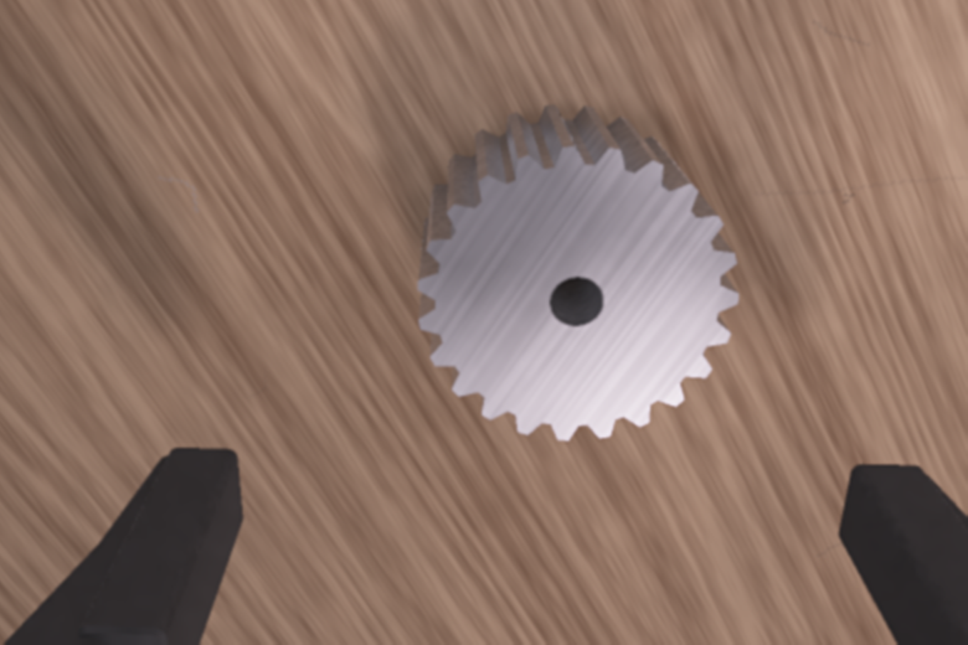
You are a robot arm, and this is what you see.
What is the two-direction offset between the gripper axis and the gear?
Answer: right 0.1 cm, up 3.6 cm
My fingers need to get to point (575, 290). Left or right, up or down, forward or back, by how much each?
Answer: right 0.4 cm, up 2.4 cm, forward 1.1 cm
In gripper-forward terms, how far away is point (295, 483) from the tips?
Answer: ~2.1 cm
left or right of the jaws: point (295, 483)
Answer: left
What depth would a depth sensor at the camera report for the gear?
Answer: ~11.0 cm
